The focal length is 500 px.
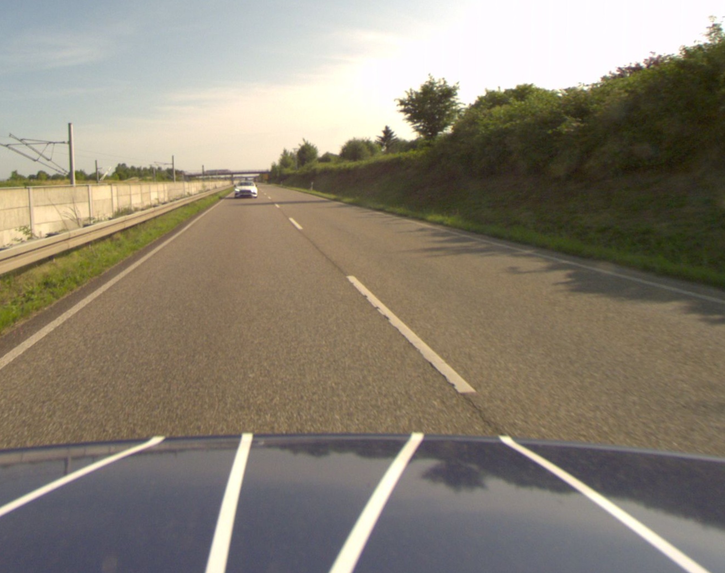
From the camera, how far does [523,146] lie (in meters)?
22.5

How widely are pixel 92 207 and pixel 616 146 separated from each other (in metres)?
27.5

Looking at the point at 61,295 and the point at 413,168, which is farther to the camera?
the point at 413,168

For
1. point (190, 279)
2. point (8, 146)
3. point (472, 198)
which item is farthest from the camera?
point (8, 146)

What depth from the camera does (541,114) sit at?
74.2ft

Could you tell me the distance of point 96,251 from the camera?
962 centimetres

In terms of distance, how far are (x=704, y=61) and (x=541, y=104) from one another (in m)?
7.98

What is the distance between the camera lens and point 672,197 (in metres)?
13.4

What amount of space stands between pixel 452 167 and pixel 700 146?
44.7ft

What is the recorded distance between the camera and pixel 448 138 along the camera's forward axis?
93.9 feet

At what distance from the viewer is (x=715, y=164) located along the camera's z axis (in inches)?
567

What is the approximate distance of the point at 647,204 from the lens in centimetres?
1356

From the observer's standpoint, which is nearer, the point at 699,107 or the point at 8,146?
the point at 699,107

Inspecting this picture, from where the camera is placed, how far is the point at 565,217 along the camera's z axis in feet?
49.2

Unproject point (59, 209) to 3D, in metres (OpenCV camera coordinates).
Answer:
(-17.68, -4.14, 26.23)

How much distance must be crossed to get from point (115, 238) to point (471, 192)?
1561 centimetres

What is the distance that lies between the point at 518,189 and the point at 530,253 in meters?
10.1

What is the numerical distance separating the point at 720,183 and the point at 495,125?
10673 mm

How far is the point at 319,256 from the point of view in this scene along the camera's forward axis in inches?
396

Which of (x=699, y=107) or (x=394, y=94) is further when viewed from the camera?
(x=394, y=94)

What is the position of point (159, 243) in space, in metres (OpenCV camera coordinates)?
(-5.50, -1.05, 12.89)

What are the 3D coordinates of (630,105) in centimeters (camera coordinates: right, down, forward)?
(806, -572, 1711)

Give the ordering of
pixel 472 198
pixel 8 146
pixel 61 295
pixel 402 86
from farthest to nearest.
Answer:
pixel 402 86 > pixel 8 146 > pixel 472 198 > pixel 61 295
